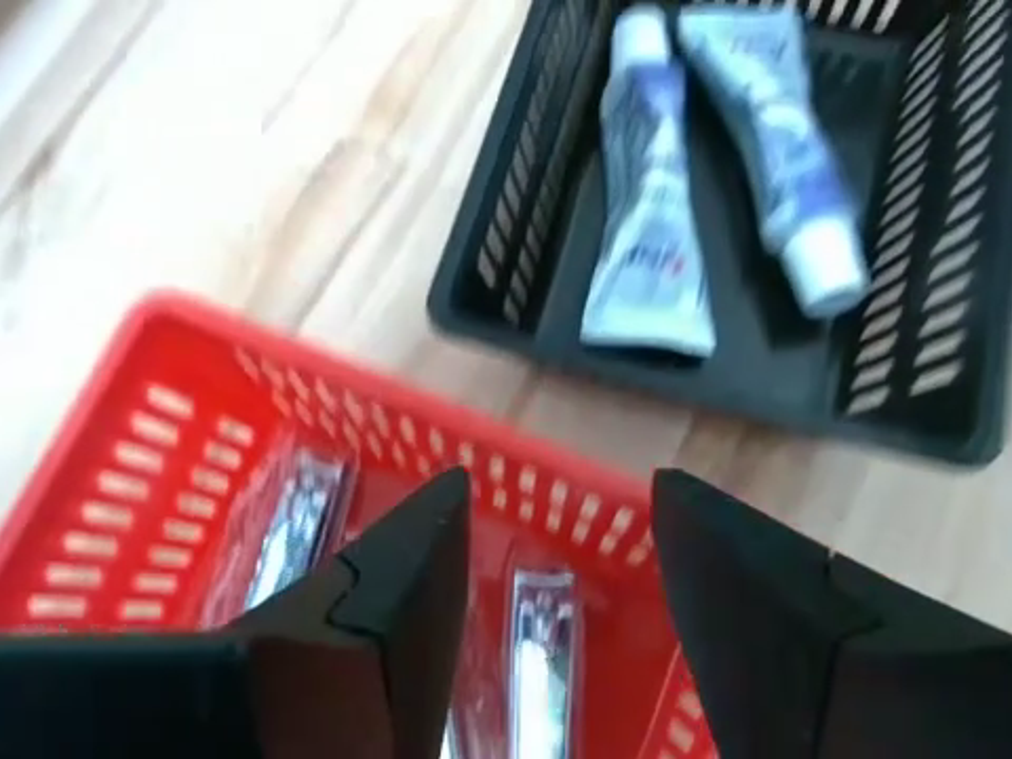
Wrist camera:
The white cap at (823,251) or the white tube at (738,41), which one's closer?
Answer: the white cap
What's your best estimate of how long the white cap at (823,251) is?
Answer: roughly 2.5 centimetres
depth of the black basket
Answer: roughly 15.9 centimetres
